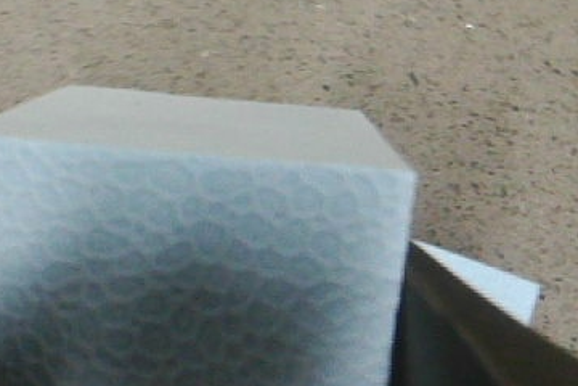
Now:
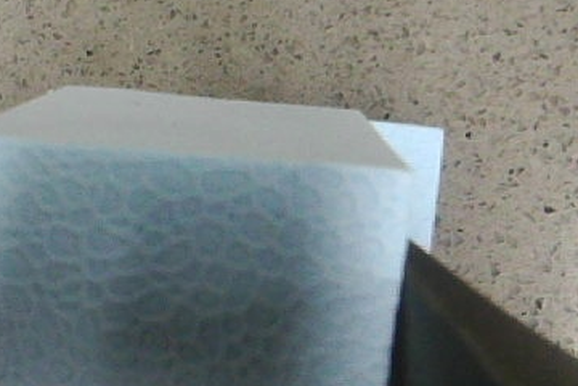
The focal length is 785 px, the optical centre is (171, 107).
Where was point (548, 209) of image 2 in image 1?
out of view
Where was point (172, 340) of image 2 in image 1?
moved
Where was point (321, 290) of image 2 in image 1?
moved
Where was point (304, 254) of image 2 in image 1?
moved
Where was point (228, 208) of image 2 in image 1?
moved
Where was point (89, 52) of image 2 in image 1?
hidden
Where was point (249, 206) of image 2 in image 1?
moved
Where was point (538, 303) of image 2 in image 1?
out of view
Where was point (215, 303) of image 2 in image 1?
moved
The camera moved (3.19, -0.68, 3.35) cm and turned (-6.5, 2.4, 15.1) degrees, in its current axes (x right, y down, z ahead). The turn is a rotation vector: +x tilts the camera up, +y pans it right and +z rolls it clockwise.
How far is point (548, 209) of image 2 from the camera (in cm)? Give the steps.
In image 1: out of view, so can't triangulate
Estimated depth ≈ 22.5 cm
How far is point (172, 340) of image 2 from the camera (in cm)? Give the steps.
In image 1: it moved, so can't triangulate
Estimated depth ≈ 9.8 cm
